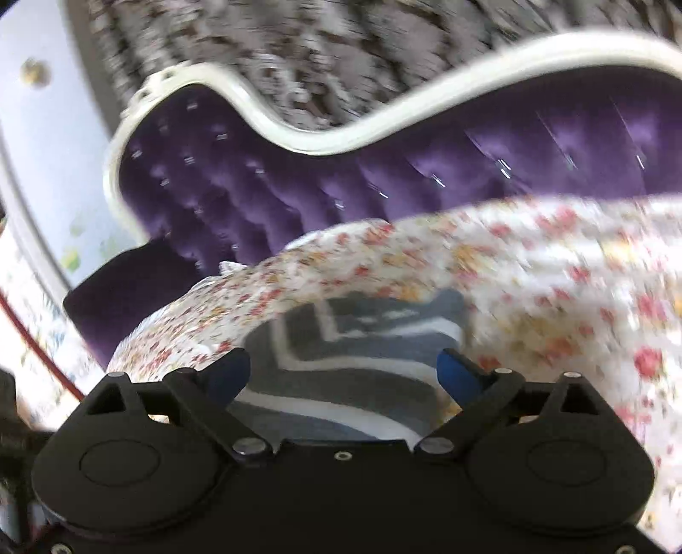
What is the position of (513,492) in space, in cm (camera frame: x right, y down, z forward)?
(2.8, 3.5, 3.8)

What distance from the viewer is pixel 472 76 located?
31.1 centimetres

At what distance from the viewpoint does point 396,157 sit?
417mm

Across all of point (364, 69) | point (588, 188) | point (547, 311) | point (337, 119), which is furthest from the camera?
point (337, 119)

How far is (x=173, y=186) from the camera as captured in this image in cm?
63.4

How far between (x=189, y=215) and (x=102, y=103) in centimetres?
56.3

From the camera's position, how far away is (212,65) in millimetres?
531

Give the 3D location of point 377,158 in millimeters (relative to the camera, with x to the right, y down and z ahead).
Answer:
(47, -178, 440)

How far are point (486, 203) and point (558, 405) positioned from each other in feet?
1.101

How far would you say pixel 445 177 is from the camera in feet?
1.247

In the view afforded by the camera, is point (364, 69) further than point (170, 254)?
No

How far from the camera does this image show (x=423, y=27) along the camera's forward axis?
31.2 cm

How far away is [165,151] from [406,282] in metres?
0.632

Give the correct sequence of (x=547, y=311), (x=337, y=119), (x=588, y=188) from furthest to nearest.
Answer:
(x=337, y=119), (x=588, y=188), (x=547, y=311)

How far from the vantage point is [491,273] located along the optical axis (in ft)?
0.860

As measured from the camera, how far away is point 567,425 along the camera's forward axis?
5.1 centimetres

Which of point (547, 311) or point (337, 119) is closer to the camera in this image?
point (547, 311)

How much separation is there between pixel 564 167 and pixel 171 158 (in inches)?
28.87

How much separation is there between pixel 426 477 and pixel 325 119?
1.859 ft

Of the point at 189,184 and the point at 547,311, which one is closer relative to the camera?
the point at 547,311

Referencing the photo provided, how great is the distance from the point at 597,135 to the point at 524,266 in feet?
0.594

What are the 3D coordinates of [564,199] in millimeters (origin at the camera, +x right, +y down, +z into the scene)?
(242, -89, 283)

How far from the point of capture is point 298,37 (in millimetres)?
446
